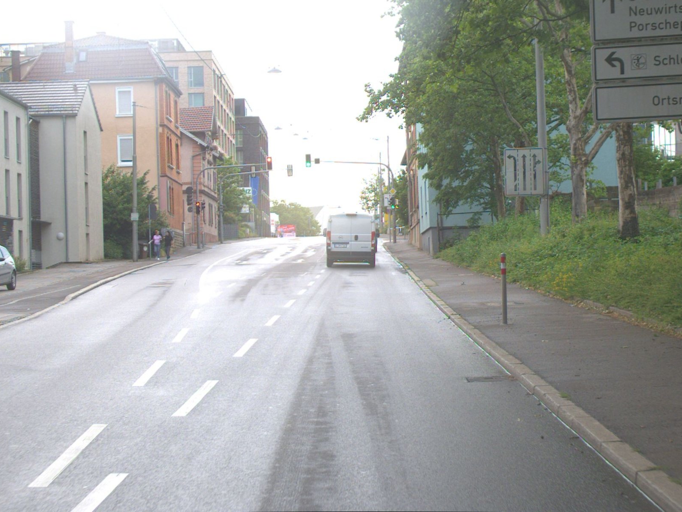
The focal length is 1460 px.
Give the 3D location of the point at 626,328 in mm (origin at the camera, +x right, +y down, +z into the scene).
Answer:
(3933, 996, 20091)

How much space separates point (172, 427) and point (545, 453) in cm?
315

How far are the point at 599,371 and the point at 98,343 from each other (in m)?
8.31

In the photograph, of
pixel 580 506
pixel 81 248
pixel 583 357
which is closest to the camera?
pixel 580 506

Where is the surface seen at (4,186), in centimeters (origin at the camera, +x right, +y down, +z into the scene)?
(-1493, -305, 6501)

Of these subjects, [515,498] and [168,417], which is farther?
[168,417]

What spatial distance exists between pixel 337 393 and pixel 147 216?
219 ft

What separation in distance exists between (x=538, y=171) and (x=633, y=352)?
29.6 m

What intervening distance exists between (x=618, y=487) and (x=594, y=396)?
397cm

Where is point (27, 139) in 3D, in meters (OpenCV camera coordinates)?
(-14.98, -5.52, 69.90)

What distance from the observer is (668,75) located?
1875 centimetres

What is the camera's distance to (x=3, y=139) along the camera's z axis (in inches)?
2563

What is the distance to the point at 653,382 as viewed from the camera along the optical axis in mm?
13560

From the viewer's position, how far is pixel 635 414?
11.4 metres

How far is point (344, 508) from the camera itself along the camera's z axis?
27.0 feet

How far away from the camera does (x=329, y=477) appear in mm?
9181

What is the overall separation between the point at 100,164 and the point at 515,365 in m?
64.6

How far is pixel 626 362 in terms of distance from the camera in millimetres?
15573

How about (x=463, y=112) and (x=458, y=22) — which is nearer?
(x=458, y=22)

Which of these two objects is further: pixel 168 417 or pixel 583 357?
pixel 583 357

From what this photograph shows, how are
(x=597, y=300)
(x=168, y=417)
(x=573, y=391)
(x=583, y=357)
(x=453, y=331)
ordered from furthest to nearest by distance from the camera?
(x=597, y=300)
(x=453, y=331)
(x=583, y=357)
(x=573, y=391)
(x=168, y=417)

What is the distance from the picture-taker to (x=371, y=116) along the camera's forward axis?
63.4m

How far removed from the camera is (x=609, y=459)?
9.88 m
